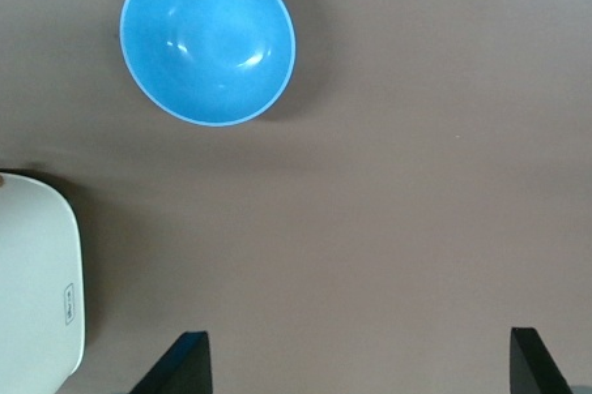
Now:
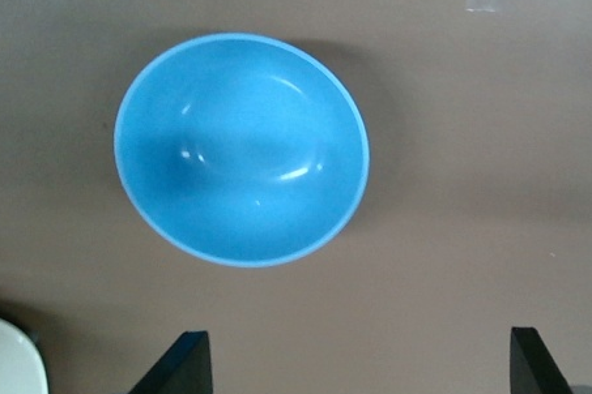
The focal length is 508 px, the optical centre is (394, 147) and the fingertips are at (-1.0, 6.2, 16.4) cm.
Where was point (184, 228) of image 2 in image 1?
[170, 96]
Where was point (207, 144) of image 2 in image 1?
[187, 39]
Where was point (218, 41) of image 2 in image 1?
out of view
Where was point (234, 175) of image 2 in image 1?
[206, 63]
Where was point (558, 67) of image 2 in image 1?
out of view
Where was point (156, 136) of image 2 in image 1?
[150, 29]
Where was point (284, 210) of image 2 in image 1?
[240, 87]
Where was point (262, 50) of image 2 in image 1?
out of view
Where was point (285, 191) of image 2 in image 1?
[240, 74]
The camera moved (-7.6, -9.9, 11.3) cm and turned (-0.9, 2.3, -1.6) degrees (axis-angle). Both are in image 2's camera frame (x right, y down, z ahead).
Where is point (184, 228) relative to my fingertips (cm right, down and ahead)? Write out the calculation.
Match in image 1: (170, 96)
Lens distortion: small
Without the rotation = (170, 96) rotated by (0.9, -2.3, 1.6) degrees = (146, 80)
Disparity in y = 80 - 228 = -148 px
Pixels from centre = 80 - 147 = -67 px
Depth = (focal length * move down - pixels from centre * move ahead) / disparity = (508 * (-9.9) - (-67) * 11.3) / (-148) = (-5029.2 - (-757.1)) / (-148) = -4272.1 / (-148) = 28.9 cm
Right of the camera = (x - centre x) * depth / focal length = (184 - 394) * 28.9 / 508 = -11.9 cm
Down from the camera = (y - centre y) * depth / focal length = (228 - 147) * 28.9 / 508 = 4.6 cm
From the fingertips = (right, down, depth) - fingertips = (-11.9, 4.6, 28.9) - (-1.0, 6.2, 16.4) = (-10.9, -1.6, 12.5) cm
Between the fingers? no
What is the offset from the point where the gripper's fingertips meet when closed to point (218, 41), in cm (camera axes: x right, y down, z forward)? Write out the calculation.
Match in image 1: out of view, so can't triangulate
Estimated depth: about 25.4 cm
Right of the camera = (x - centre x) * depth / focal length = (218 - 394) * 25.4 / 508 = -8.8 cm
Down from the camera = (y - centre y) * depth / focal length = (41 - 147) * 25.4 / 508 = -5.3 cm
From the fingertips = (right, down, depth) - fingertips = (-8.8, -5.3, 25.4) - (-1.0, 6.2, 16.4) = (-7.8, -11.5, 9.0) cm
Between the fingers? no
